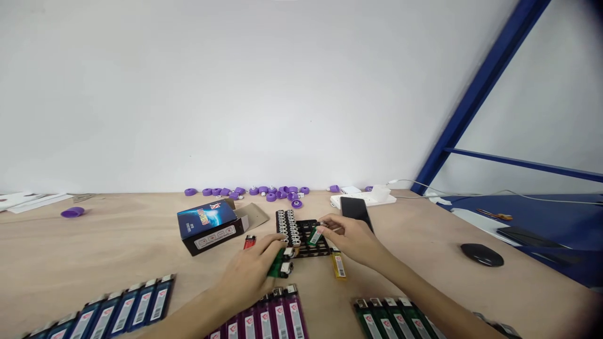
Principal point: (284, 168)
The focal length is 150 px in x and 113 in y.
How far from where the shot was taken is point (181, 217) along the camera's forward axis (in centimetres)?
37.2

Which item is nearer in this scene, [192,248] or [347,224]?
[347,224]

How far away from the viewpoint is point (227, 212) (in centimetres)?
38.4

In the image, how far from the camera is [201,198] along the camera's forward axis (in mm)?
578

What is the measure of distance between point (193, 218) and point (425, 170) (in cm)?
83.2

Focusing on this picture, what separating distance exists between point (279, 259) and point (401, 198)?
59.3 cm

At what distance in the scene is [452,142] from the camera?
51.1 centimetres

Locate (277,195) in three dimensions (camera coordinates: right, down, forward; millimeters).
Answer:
(-29, 141, 577)

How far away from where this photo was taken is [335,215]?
28.1cm

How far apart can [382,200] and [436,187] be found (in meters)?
0.37

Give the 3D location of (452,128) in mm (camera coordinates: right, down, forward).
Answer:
(563, -176, 492)

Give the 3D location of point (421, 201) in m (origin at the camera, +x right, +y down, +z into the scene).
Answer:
(0.520, 0.170, 0.557)

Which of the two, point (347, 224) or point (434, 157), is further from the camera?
point (434, 157)

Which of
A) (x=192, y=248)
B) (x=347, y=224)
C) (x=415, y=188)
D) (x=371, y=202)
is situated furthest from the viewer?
(x=415, y=188)

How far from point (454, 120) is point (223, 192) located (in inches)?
34.81

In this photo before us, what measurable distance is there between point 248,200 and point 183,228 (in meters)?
0.24

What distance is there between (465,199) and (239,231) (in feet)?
3.11

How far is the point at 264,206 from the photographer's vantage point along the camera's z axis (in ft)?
1.69

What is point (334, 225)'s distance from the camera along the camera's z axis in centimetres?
30.8

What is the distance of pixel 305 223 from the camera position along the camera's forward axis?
16.95 inches

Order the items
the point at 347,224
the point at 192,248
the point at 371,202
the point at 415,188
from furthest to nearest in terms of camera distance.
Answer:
1. the point at 415,188
2. the point at 371,202
3. the point at 192,248
4. the point at 347,224

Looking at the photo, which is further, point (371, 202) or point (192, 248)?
point (371, 202)

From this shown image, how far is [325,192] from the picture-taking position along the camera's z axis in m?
0.61
